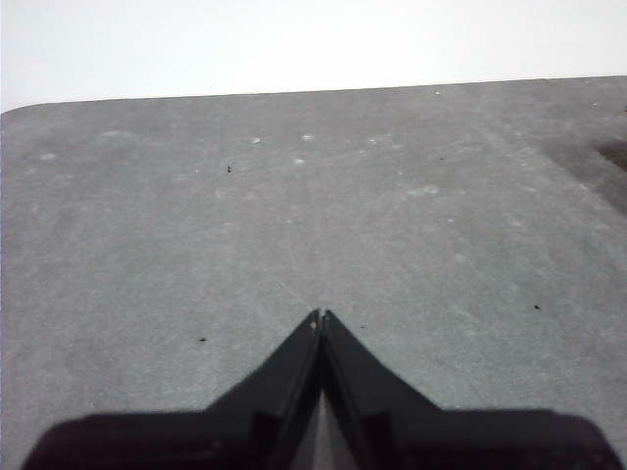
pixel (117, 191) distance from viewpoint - 43.9 cm.
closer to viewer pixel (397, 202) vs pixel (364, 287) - Pixel (364, 287).
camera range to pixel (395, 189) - 43.7 cm.
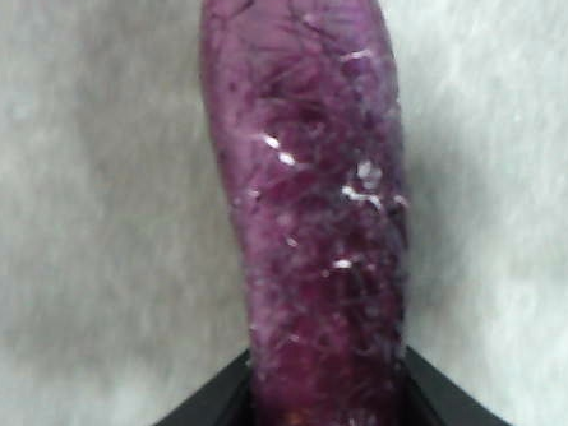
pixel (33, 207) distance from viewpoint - 13.8 cm.
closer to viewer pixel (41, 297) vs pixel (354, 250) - Pixel (354, 250).
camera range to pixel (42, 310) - 13.8 cm.
